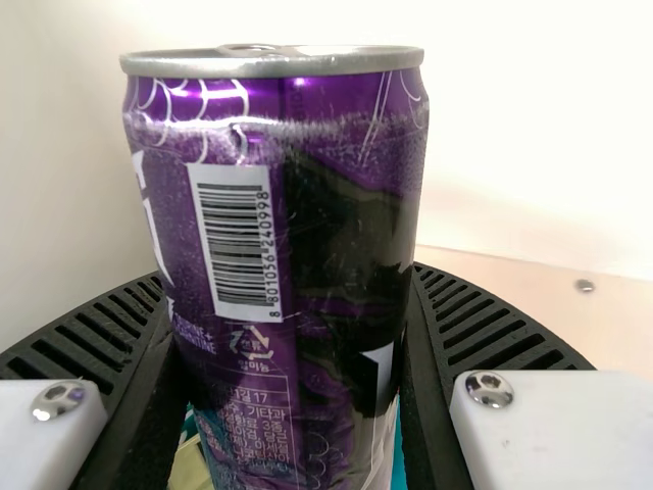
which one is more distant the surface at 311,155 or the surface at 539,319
The surface at 539,319
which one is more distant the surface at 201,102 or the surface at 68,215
The surface at 68,215
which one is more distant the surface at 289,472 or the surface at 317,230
The surface at 289,472
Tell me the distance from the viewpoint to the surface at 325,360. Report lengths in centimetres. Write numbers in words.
Eight centimetres
